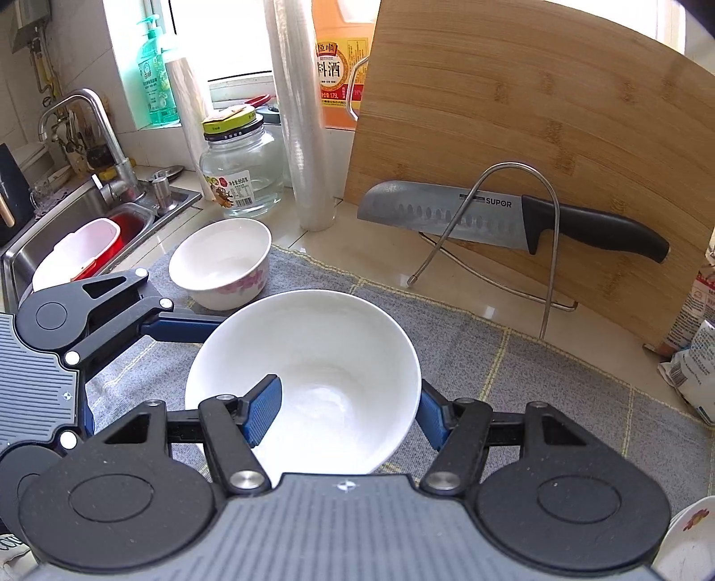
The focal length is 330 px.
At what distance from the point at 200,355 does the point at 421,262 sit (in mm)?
269

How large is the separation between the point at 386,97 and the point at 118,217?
0.561 meters

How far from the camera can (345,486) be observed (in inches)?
2.05

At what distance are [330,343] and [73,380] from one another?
12.5 cm

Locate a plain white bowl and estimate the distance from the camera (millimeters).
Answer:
(322,358), 169 millimeters

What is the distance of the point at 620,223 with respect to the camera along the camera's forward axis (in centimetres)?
17.4

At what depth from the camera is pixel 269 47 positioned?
9.96 inches

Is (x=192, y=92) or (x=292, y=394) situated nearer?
(x=292, y=394)

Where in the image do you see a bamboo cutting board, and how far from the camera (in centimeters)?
[536,134], 20.8 centimeters

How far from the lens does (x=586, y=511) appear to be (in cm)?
3.9

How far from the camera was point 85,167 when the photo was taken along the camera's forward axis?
0.758 meters

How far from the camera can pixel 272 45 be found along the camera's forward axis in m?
0.249

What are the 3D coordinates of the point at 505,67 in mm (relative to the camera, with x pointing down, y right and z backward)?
(-198, 133, -199)

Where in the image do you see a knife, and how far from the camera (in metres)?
(492,210), 0.250 metres

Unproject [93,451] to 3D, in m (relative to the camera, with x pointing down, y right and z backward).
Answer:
(0.031, -0.054, -0.051)

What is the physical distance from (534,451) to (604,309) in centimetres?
24.1

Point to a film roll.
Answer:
[304, 134]

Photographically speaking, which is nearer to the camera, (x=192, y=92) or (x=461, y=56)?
(x=461, y=56)

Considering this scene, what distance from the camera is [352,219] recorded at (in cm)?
42.0

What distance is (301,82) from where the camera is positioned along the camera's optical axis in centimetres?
27.6

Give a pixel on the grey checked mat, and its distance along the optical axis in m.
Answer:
(514, 371), 0.256 m

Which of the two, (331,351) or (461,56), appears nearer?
(331,351)

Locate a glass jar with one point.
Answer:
[241,179]
